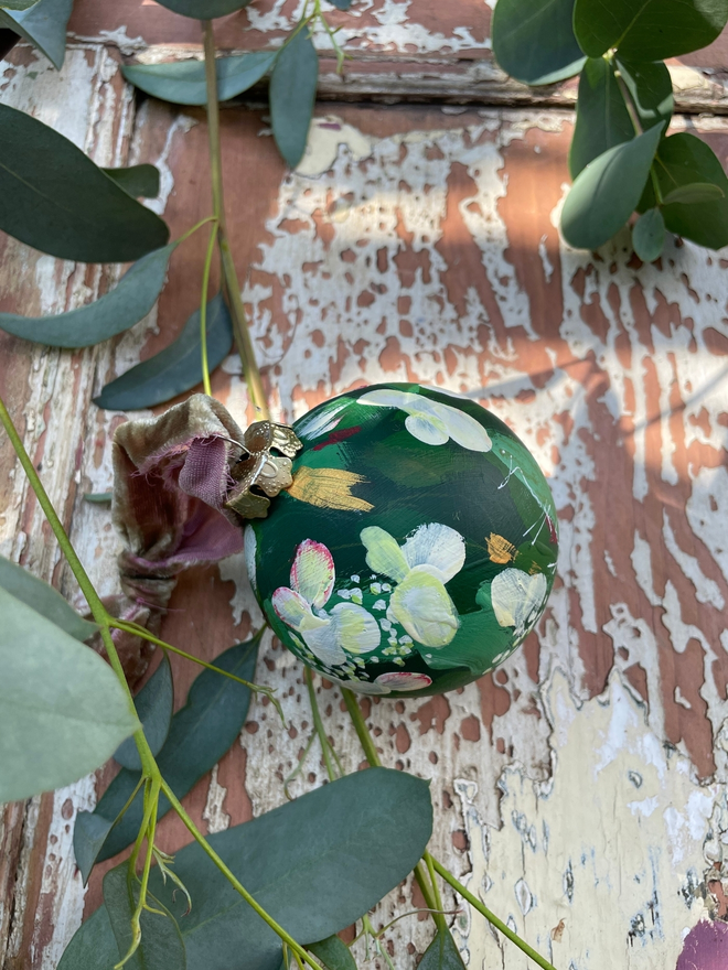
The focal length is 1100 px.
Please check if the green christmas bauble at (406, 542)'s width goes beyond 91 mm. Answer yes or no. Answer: No.
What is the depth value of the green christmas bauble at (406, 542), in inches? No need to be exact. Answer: 9 in.
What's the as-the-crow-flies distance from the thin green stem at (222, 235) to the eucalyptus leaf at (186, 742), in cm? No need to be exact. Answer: 16 cm.
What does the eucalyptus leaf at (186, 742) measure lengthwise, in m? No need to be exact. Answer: 0.07 m.
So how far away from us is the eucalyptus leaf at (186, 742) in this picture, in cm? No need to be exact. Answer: 28 cm.
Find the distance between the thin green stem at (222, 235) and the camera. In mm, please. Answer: 341 mm.
